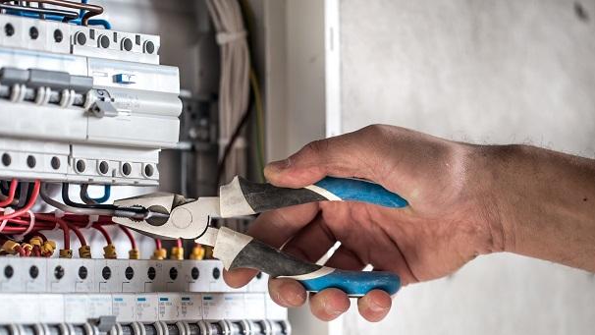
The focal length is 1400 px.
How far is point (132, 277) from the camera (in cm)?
92.3
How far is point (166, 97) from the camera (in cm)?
91.2
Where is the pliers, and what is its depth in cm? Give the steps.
Location: (251, 248)
Endpoints: (116, 203), (399, 280)
Apparent span = sqrt((399 - 116)^2 + (280 - 203)^2) = 293 px
Actual span ≈ 19.5 cm
Depth = focal length * actual span / apparent span = 1400 * 19.5 / 293 = 93.2 cm
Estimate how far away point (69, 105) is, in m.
0.872
